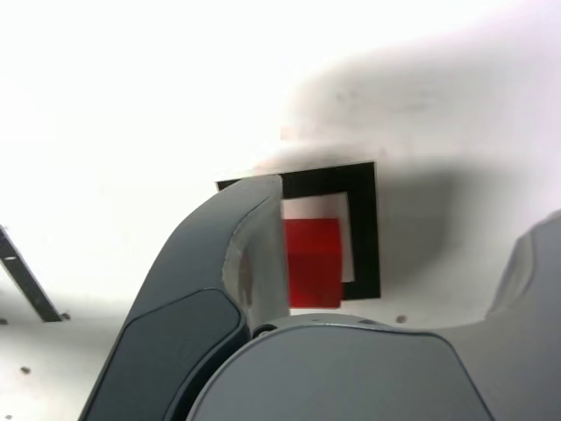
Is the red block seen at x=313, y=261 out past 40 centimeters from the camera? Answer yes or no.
no
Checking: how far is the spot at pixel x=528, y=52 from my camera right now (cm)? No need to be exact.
Roughly 17 centimeters.
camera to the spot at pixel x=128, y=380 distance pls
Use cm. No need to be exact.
Depth: 6 centimeters.
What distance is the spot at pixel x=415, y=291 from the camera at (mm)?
Its depth is about 242 millimeters.
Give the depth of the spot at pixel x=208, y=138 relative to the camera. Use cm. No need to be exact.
Around 20 centimeters.
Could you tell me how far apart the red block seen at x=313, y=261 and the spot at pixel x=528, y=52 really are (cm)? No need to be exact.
Somewhere around 15 centimeters.
